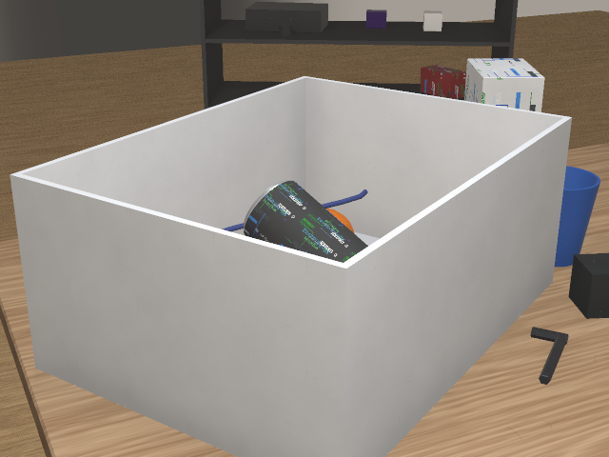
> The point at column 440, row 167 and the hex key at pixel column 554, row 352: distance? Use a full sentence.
A string stretched from the point at column 440, row 167 to the hex key at pixel column 554, row 352 would measure 24.7 cm.
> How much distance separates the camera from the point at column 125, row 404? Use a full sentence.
Measured from the camera, the point at column 125, row 404 is 69.3 cm away.
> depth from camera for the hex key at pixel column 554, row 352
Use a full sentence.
From the lens, the hex key at pixel column 554, row 352 is about 75.5 cm away.
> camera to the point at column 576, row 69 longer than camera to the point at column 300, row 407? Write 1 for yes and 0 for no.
1
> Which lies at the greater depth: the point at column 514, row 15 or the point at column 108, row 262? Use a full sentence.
Between the point at column 108, row 262 and the point at column 514, row 15, the one that lies farther from the camera is the point at column 514, row 15.
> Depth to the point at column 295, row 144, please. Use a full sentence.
The distance from the camera to the point at column 295, row 144 comes out to 99.3 cm.
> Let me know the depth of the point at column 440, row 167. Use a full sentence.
The estimated depth of the point at column 440, row 167 from the camera is 92.3 cm.
